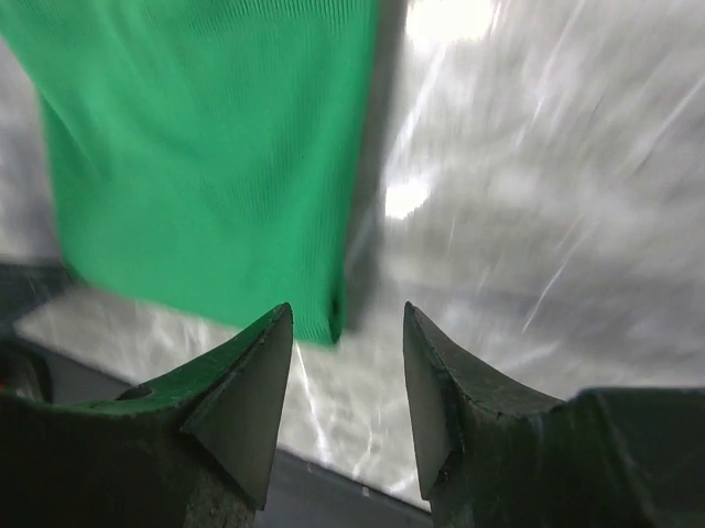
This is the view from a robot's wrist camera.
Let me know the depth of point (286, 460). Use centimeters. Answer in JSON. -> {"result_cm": 26.3}
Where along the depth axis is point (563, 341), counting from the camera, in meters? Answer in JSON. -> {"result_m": 0.166}
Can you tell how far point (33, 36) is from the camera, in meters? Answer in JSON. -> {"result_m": 0.203}
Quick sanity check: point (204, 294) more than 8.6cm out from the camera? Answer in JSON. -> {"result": true}
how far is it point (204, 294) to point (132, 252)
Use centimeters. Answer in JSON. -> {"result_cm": 5.0}
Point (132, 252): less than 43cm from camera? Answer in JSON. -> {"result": true}
